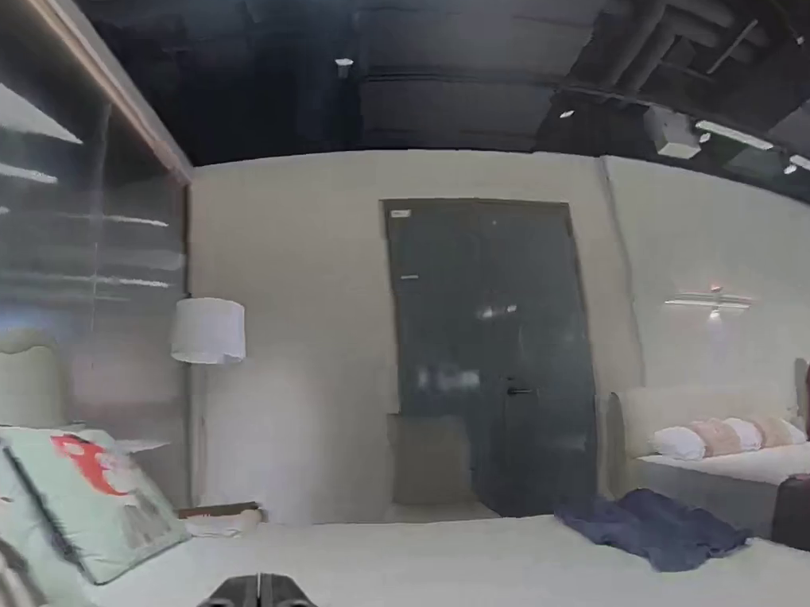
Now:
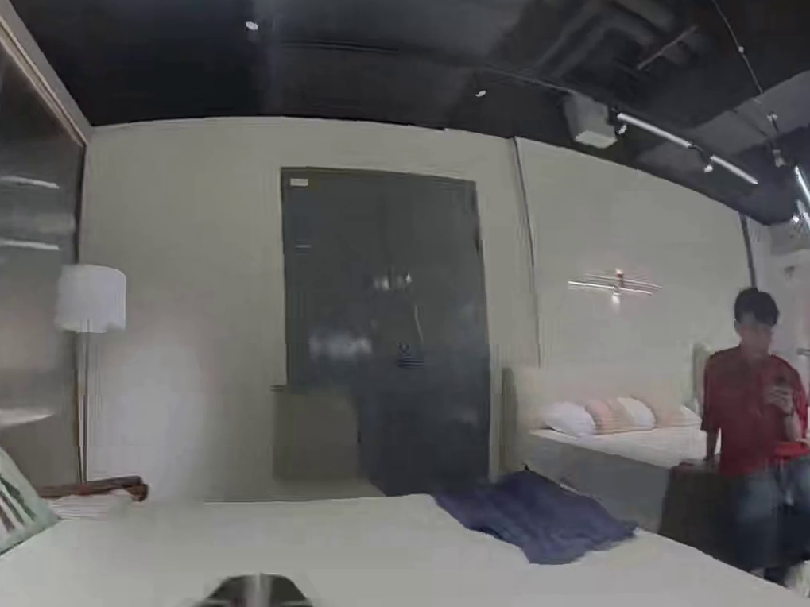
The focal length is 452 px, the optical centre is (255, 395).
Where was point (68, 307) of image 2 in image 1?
[185, 339]
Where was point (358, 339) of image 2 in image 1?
[466, 368]
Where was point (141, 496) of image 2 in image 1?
[262, 519]
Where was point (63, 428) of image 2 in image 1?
[179, 457]
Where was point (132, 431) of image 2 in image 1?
[249, 459]
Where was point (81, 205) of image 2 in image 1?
[189, 243]
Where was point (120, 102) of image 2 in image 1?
[220, 142]
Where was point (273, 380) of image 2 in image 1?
[386, 409]
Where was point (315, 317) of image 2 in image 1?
[423, 347]
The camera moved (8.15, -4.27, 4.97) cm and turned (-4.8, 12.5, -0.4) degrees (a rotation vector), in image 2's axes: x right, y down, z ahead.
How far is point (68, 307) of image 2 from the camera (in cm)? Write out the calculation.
Same point in image 1: (185, 339)
Lens distortion: too large to triangulate
Depth by eye ≈ 206.7 cm
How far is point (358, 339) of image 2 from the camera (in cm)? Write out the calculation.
Same point in image 1: (466, 368)
Lens distortion: too large to triangulate
Depth by eye ≈ 290.8 cm
